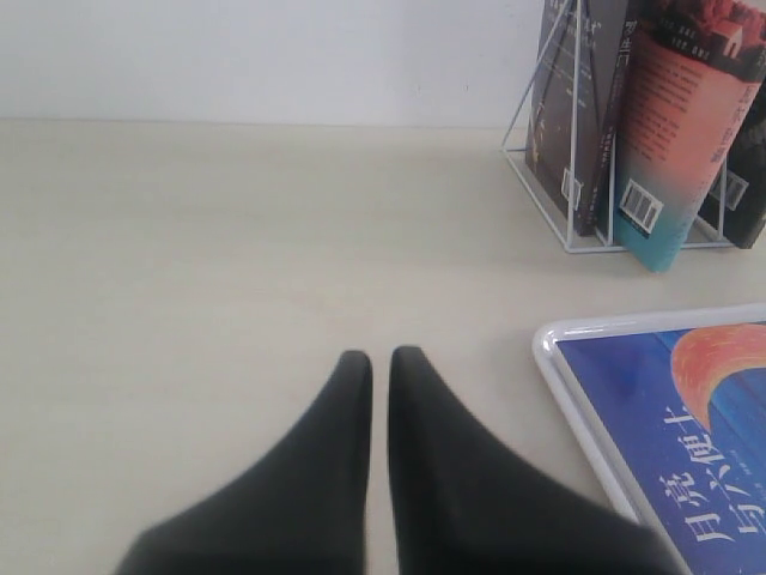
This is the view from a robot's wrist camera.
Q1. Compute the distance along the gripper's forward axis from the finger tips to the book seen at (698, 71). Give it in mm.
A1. The fingertips would draw even with the book seen at (698, 71) after a forward move of 325mm.

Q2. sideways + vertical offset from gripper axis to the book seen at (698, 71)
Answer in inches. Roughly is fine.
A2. The in-plane displacement from the gripper axis to the book seen at (698, 71) amounts to 8in to the right and 2in up.

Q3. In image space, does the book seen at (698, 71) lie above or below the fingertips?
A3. The book seen at (698, 71) appears above the fingertips in the photo.

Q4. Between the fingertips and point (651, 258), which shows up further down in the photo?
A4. In the photo, the fingertips appear further down.

